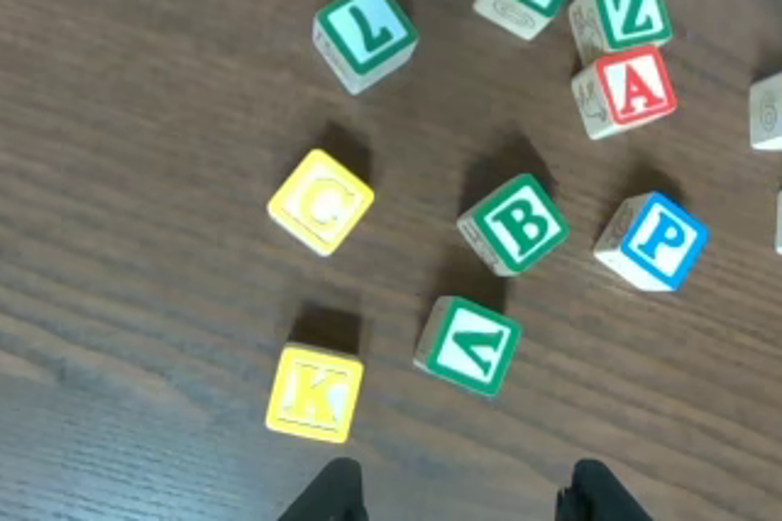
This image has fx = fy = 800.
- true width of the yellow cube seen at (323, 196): 1.2 in.
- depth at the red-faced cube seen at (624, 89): 12.8 in.
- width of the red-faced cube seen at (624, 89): 1.5 in.
